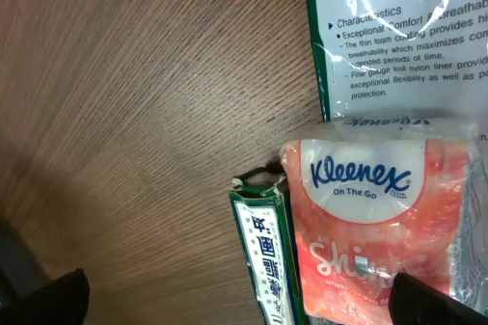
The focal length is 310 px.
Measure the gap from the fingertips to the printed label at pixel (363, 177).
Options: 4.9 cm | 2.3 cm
4.9 cm
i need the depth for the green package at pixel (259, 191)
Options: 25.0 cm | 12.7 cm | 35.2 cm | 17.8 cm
12.7 cm
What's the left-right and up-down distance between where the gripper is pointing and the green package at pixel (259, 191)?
0.8 cm right, 1.2 cm up
